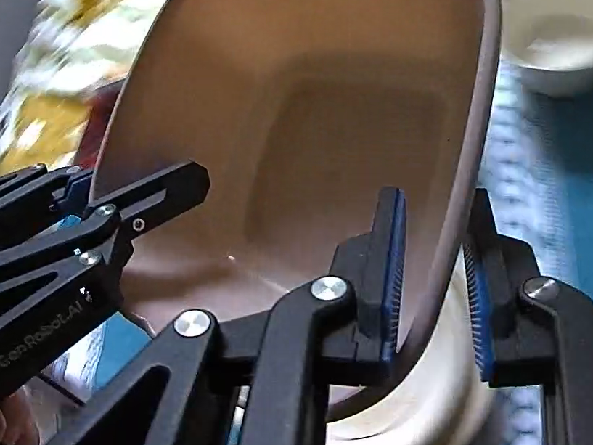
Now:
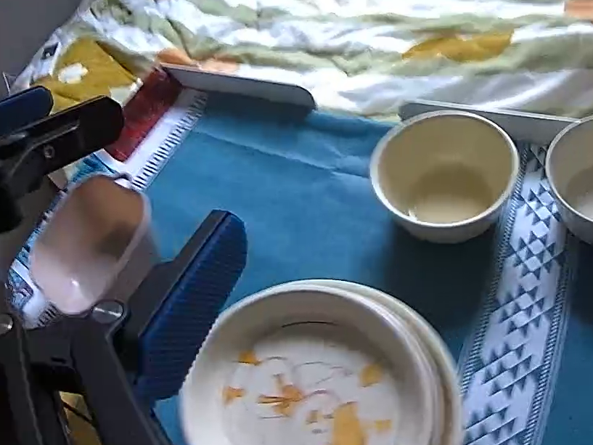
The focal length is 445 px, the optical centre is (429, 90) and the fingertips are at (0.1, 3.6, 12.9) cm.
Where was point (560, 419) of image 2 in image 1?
[588, 277]
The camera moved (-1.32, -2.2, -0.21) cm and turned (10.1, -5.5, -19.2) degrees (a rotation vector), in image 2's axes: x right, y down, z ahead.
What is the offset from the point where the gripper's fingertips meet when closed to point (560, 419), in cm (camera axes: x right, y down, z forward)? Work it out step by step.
In image 1: (588, 277)
Lens distortion: too large to triangulate
Depth by eye ≈ 23.2 cm
Right of the camera ≈ 8.9 cm
Down from the camera ≈ 22.3 cm
From the fingertips = (right, down, depth) − fingertips = (8.9, 22.3, 23.2) − (0.1, 3.6, 12.9) = (8.8, 18.7, 10.3) cm
Would the fingertips close on that exact spot? no
